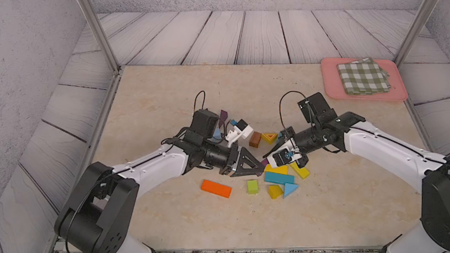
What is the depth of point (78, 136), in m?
1.001
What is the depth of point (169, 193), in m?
0.891
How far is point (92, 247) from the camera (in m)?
0.434
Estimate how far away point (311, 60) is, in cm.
125.8
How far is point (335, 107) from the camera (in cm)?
109.9
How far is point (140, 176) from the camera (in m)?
0.508
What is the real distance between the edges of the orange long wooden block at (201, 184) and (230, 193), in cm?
9.4
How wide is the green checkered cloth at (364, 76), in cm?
19.1
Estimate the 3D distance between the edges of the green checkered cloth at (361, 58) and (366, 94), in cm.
17.5
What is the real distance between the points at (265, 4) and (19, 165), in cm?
87.1
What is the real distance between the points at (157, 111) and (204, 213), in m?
0.421
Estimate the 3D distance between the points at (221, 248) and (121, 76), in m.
0.776
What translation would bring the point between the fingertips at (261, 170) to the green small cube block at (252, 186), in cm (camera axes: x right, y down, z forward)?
-1.9, 7.7, 10.8
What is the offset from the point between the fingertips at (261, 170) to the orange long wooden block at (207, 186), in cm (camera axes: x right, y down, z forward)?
-15.7, 8.8, 14.3
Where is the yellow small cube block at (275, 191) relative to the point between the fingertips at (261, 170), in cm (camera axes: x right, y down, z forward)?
4.7, 9.1, 10.1
